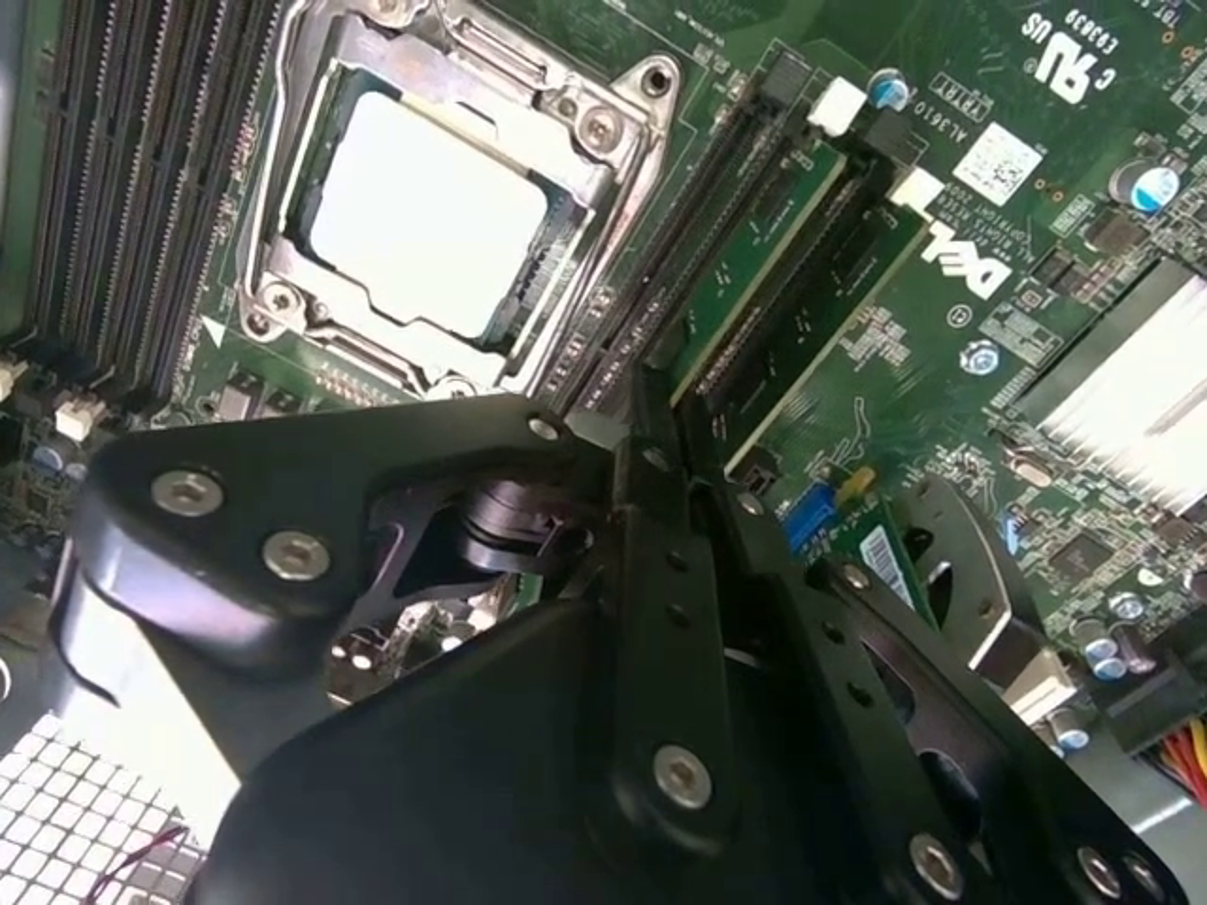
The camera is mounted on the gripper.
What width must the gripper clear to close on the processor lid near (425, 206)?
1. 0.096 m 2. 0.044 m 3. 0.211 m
2

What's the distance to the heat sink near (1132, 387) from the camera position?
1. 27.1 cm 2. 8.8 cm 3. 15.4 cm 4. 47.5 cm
3

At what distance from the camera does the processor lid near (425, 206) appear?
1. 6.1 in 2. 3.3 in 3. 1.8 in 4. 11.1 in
1

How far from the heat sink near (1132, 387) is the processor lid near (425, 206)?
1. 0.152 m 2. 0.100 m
1

